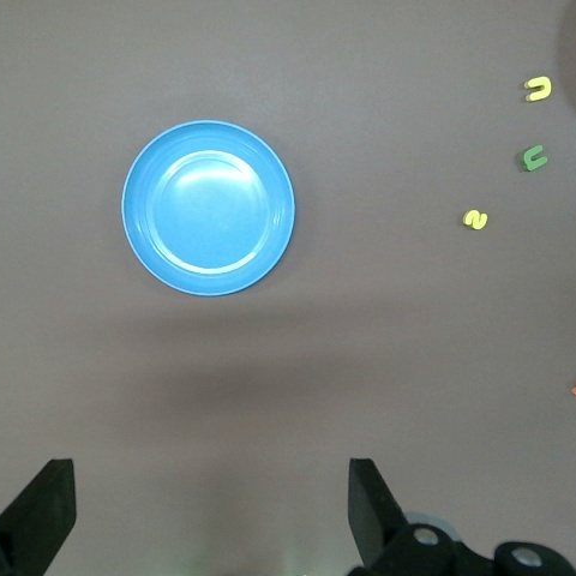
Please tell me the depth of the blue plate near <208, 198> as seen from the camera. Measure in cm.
54.4
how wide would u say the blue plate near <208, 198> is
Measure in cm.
19.6
